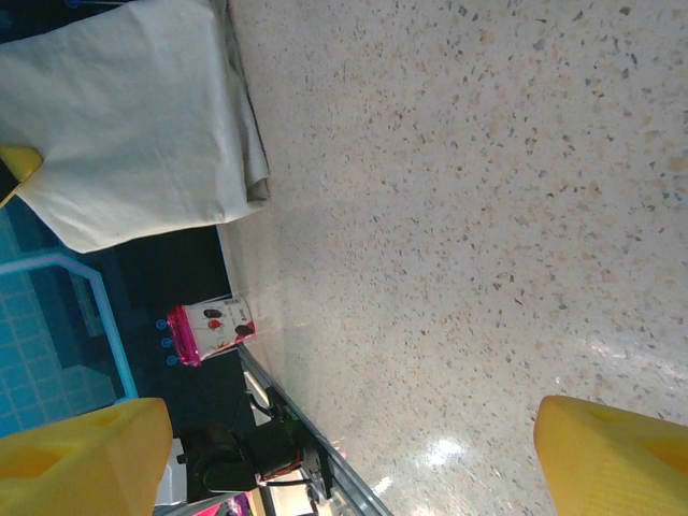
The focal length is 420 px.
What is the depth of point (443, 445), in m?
0.26
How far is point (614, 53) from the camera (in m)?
0.12
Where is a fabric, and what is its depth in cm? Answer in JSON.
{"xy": [130, 99], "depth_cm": 41.0}
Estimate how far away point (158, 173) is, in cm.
43.1
